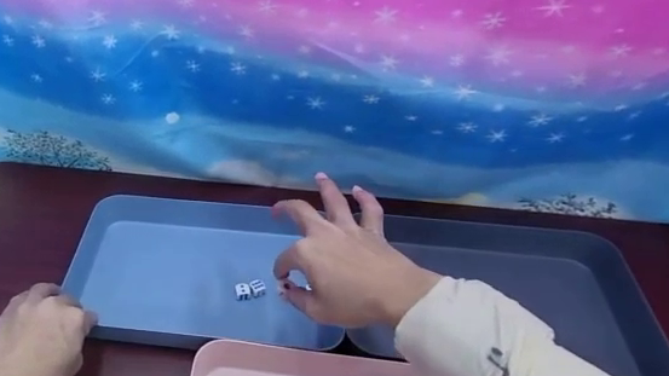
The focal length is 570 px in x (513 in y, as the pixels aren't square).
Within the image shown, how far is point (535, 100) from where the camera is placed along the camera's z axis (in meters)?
0.57

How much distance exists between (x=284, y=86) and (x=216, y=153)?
0.15 meters

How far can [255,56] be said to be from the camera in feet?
1.77

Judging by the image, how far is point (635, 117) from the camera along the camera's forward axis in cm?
63.5

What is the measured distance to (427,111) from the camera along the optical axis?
0.58 meters

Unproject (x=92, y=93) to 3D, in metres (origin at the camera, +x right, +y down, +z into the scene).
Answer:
(-0.246, -0.110, 0.548)

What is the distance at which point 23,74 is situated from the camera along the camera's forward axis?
540mm

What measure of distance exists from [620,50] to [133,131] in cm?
45.0

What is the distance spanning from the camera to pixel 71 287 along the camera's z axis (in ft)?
1.69

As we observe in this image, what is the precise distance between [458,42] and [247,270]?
12.63 inches

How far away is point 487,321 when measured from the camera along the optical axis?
1.152 feet

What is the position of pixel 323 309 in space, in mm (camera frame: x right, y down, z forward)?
(-9, 94, 409)

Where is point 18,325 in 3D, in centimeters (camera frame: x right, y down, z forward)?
(-23.6, 11.9, 39.4)

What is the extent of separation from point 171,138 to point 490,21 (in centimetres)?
33.6

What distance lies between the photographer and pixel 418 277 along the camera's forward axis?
1.320 ft

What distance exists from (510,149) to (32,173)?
57.2 centimetres

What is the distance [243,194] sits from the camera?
2.405 ft

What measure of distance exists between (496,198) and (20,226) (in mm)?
575
